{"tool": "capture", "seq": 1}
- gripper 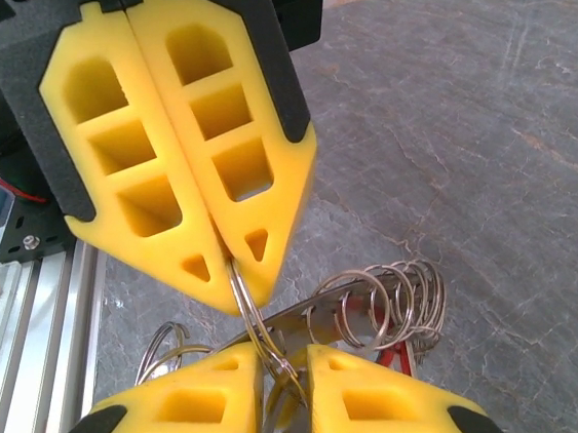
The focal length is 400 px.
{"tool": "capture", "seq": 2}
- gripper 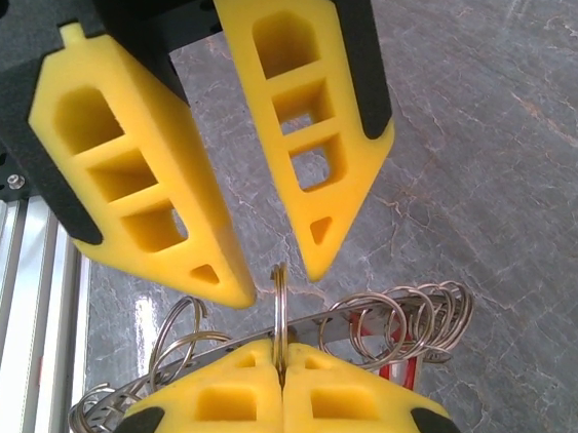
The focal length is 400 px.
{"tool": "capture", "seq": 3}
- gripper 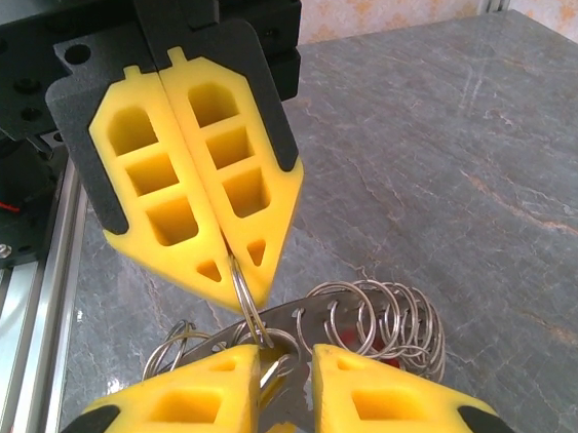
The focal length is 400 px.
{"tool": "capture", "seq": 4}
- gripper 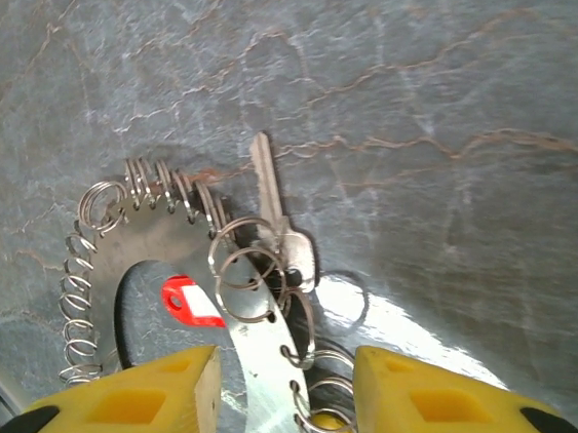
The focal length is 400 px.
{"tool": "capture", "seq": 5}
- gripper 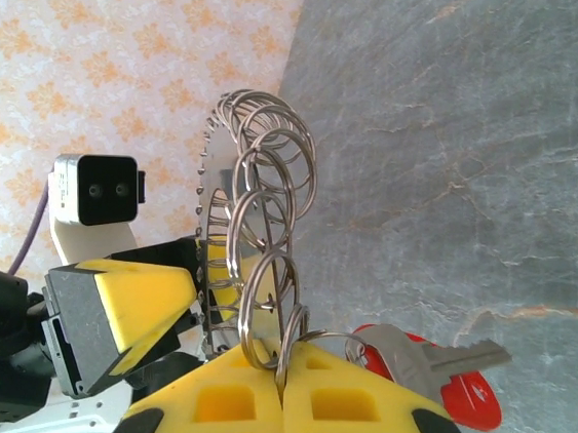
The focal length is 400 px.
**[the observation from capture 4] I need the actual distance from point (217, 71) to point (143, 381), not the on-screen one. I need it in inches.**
4.1 inches

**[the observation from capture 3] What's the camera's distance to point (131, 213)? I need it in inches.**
3.7 inches

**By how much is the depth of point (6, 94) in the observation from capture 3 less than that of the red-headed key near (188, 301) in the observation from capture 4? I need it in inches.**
1.9 inches

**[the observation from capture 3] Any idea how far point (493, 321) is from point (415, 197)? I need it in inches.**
5.5 inches

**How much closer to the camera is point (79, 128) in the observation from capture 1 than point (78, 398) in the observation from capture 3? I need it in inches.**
8.1 inches

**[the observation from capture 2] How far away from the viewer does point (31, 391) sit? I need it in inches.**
10.4 inches

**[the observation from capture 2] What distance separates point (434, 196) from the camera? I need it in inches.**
12.4 inches

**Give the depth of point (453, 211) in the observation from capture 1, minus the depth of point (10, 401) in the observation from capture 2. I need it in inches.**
2.3 inches

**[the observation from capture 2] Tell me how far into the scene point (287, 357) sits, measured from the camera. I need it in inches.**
3.2 inches

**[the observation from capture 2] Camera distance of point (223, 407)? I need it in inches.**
2.9 inches

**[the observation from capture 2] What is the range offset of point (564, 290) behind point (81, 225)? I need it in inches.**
7.4 inches

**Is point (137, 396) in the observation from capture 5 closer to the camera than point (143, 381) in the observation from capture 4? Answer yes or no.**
No

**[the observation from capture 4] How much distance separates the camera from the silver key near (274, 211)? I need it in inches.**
5.2 inches

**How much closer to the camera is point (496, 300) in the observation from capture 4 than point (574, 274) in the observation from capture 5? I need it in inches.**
4.4 inches

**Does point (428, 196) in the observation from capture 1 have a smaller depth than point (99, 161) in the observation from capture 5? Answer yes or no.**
No

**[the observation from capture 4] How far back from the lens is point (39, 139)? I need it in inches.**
8.7 inches

